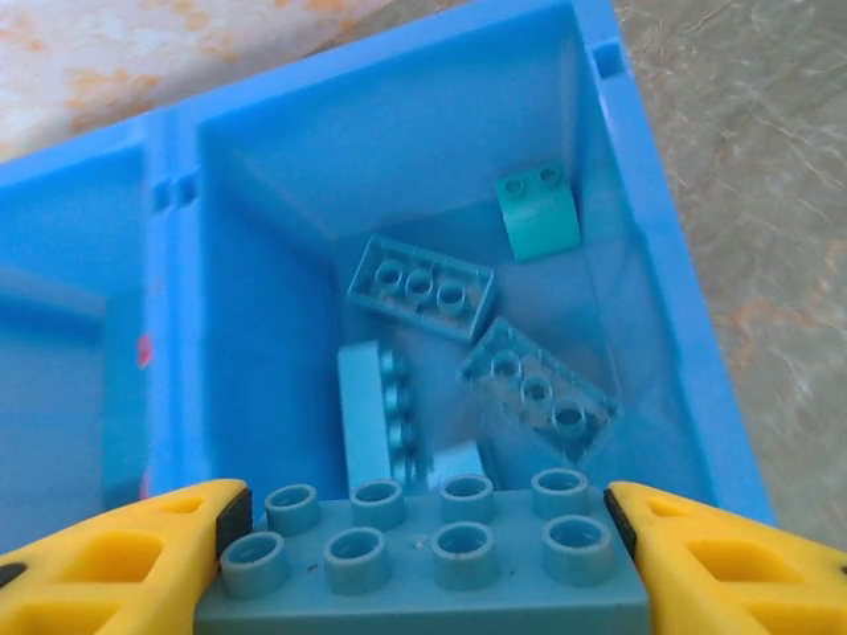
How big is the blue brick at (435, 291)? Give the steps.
True span: about 6.5 cm
Edge pixels: (359, 266), (488, 309)
Span in pixels = sqrt((488 - 359)^2 + (309 - 266)^2) = 136 px
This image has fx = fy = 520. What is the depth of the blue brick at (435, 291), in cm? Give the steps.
Distance = focal length * true span / span in pixels = 520 * 6.5 / 136 = 24.9 cm
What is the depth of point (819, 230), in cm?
22.8
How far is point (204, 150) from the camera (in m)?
0.182
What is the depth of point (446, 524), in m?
0.080
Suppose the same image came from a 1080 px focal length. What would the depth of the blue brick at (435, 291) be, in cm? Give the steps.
Distance = focal length * true span / span in pixels = 1080 * 6.5 / 136 = 51.6 cm
